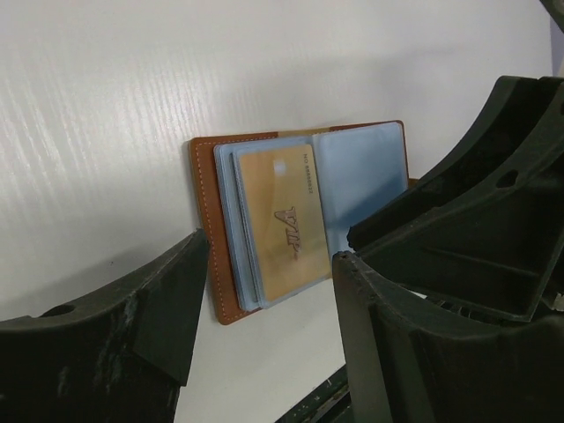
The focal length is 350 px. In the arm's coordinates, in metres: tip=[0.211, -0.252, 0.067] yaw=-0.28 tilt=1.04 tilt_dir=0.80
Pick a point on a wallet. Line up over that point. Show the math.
Wallet: at (357, 166)
Spot straight below the gripper: (216, 250)
Error right in the picture ~ 0.095 m
Error up in the picture ~ 0.050 m
Picture right, in the arm's axes = (cos(yaw), sin(yaw)) = (cos(-0.28), sin(-0.28)) = (0.961, -0.276)
Picture up, in the arm's axes = (-sin(yaw), cos(yaw)) = (0.276, 0.961)
Move = error right * picture right + error up * picture up = 0.095 * (0.961, -0.276) + 0.050 * (0.276, 0.961) = (0.105, 0.022) m
Target = tip + move = (0.211, -0.252) + (0.105, 0.022) = (0.316, -0.230) m
Distance to move = sqrt(0.105**2 + 0.022**2) = 0.107 m
Lined up to begin with (within 0.02 m)? 0.107 >= 0.02, so no
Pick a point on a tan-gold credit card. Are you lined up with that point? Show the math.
Tan-gold credit card: at (283, 218)
Spot straight below the gripper: (216, 250)
Error right in the picture ~ 0.039 m
Error up in the picture ~ 0.016 m
Picture right, in the arm's axes = (cos(yaw), sin(yaw)) = (cos(-0.28), sin(-0.28)) = (0.961, -0.276)
Picture up, in the arm's axes = (-sin(yaw), cos(yaw)) = (0.276, 0.961)
Move = error right * picture right + error up * picture up = 0.039 * (0.961, -0.276) + 0.016 * (0.276, 0.961) = (0.042, 0.005) m
Target = tip + move = (0.211, -0.252) + (0.042, 0.005) = (0.253, -0.247) m
Distance to move = sqrt(0.042**2 + 0.005**2) = 0.042 m
Lined up (within 0.02 m)? 0.042 >= 0.02, so no
